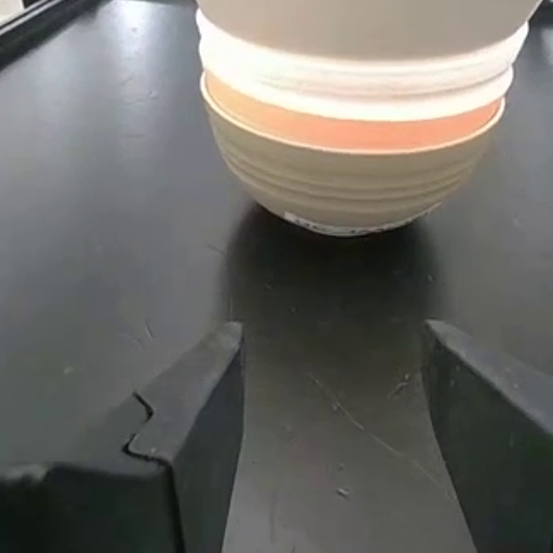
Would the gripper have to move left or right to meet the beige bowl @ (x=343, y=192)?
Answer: Aligning the TCP with the beige bowl @ (x=343, y=192) requires a shift to the right.
